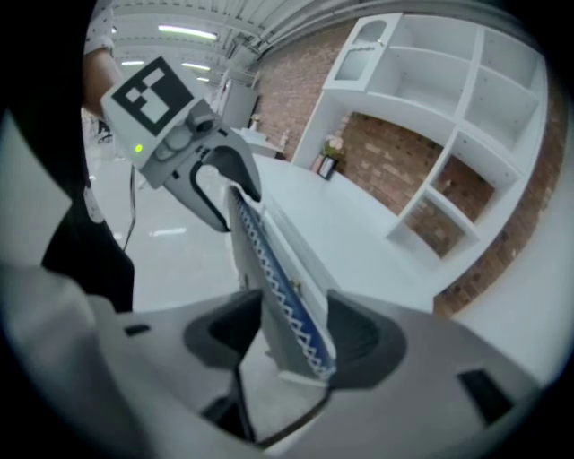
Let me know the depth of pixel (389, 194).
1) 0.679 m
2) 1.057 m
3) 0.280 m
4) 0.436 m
1
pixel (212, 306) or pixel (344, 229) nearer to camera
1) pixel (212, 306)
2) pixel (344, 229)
1
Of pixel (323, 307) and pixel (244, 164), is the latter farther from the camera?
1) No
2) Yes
1
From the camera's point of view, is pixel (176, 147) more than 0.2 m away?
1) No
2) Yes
1
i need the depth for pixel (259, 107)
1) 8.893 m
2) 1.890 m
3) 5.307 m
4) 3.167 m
2
